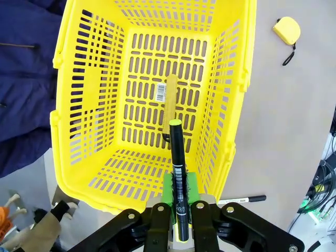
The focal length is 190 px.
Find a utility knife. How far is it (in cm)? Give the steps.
Position in the image: (170, 102)
Opposite edges: (167, 141), (171, 74)
Size in the image = sqrt((171 - 167)^2 + (141 - 74)^2) = 67 px
Physical size ≈ 14.4 cm
Depth = focal length * physical size / size in the image = 190 * 14.4 / 67 = 40.8 cm
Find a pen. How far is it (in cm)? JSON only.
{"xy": [177, 163], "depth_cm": 13.0}
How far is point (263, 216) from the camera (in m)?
0.449
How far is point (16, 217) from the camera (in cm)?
197.7
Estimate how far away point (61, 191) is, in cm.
165.9
